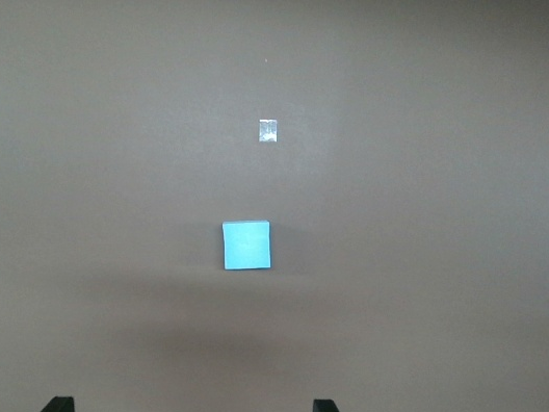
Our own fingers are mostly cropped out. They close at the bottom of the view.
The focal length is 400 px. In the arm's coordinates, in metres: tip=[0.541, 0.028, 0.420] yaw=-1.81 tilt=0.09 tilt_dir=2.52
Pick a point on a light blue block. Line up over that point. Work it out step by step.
Light blue block: at (245, 236)
Going straight down, the gripper lands at: (222, 247)
Error right in the image ~ 0.032 m
Error up in the image ~ 0.022 m
Image right, in the arm's axes = (cos(yaw), sin(yaw)) = (cos(-1.81), sin(-1.81)) = (-0.237, -0.972)
Image up, in the arm's axes = (-sin(yaw), cos(yaw)) = (0.972, -0.237)
Move = error right * image right + error up * image up = 0.032 * (-0.237, -0.972) + 0.022 * (0.972, -0.237) = (0.014, -0.036) m
New position = tip + move = (0.541, 0.028) + (0.014, -0.036) = (0.555, -0.008) m
Distance to move = sqrt(0.014**2 + (-0.036)**2) = 0.039 m
Lined up to begin with (within 0.02 m)? 0.039 >= 0.02, so no
